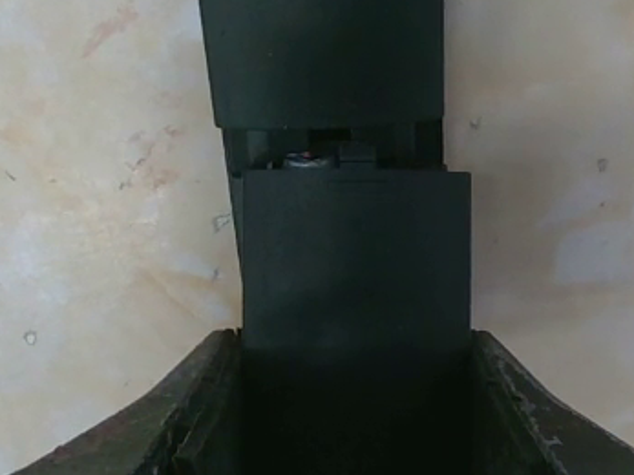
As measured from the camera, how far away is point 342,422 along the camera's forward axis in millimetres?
126

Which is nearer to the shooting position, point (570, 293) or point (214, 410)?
point (214, 410)

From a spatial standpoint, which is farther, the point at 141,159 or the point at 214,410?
the point at 141,159

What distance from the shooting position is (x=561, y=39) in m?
0.136

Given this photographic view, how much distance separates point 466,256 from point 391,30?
3.8 centimetres

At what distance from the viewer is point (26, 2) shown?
132mm

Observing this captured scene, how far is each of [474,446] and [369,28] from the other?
7.1 cm

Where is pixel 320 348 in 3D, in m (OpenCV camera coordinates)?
(0.001, 0.017, 0.125)

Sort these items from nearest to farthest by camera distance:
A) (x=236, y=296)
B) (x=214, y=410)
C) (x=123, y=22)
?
(x=214, y=410) < (x=123, y=22) < (x=236, y=296)

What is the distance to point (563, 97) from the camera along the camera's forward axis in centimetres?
14.0

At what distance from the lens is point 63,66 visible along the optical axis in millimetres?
137

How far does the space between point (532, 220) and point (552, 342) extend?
0.029 meters

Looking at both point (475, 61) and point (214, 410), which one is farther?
point (475, 61)

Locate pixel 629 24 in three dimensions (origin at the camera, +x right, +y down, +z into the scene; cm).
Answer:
(5.5, -3.7, 13.4)

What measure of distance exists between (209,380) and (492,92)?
71 mm

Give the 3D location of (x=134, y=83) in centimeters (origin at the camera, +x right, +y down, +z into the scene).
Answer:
(-3.1, -2.6, 13.8)

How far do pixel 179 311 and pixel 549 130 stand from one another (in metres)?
0.079

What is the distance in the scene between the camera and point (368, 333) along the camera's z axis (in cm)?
12.5

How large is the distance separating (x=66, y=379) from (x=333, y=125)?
0.081m

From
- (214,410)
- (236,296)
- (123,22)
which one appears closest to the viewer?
(214,410)

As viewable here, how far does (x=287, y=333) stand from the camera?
0.126 m

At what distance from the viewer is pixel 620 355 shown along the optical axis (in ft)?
0.540

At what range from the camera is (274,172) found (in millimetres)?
124
